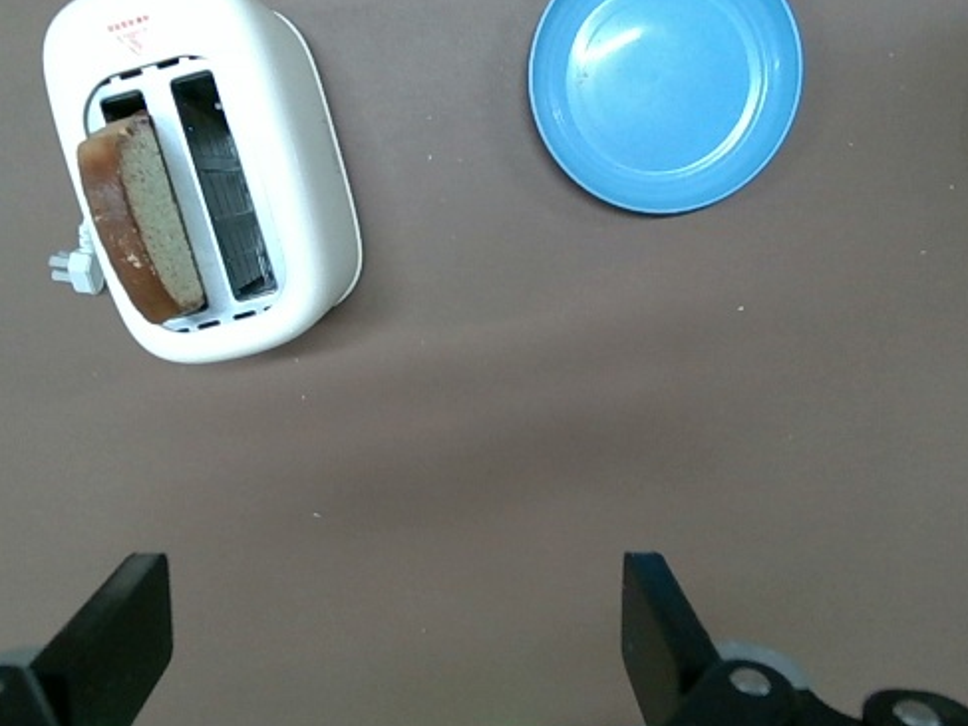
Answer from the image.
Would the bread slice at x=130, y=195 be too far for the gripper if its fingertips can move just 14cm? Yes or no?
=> Yes
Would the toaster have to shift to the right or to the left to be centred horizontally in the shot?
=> right
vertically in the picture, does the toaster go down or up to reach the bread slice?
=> down
